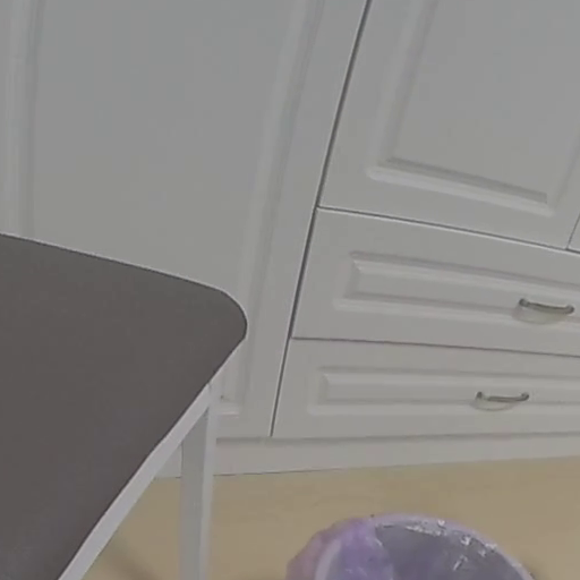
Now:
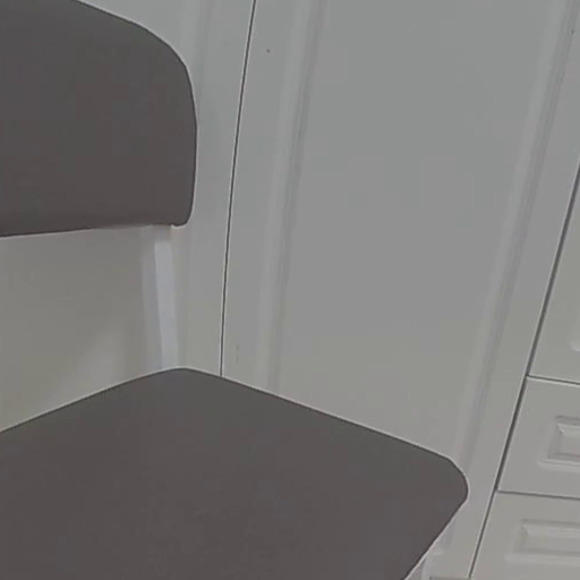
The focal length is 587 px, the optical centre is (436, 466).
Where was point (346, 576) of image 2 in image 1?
[98, 428]
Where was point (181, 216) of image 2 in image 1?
out of view
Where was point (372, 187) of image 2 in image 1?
out of view
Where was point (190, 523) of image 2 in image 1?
out of view
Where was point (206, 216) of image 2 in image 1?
out of view
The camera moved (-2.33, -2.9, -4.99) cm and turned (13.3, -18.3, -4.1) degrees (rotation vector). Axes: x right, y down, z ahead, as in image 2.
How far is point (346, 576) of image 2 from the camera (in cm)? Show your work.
Match in image 1: (98, 428)
Lens distortion: too large to triangulate
Depth by eye ≈ 38.2 cm
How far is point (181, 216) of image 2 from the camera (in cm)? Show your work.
Match in image 1: out of view, so can't triangulate
Depth by eye ≈ 56.7 cm
